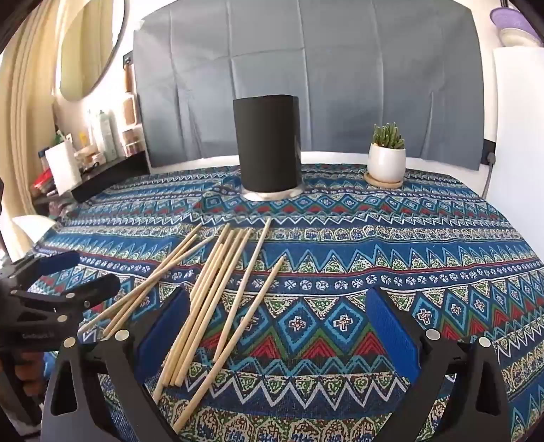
The image puts the point at x=240, y=62 at a depth of 19.2 in.
In this photo, of the point at x=97, y=222 and the point at x=169, y=273, the one closer to the camera is the point at x=169, y=273.
The point at x=142, y=294 lies at roughly 7.1 in from the camera.
For the point at x=301, y=305 versus the point at x=226, y=248, closer to the camera is the point at x=301, y=305.
Seen from the camera, the point at x=126, y=210 lies at a depth of 14.8 in.
A straight line from the point at x=142, y=294 to the point at x=301, y=305 would be 6.0 in long.
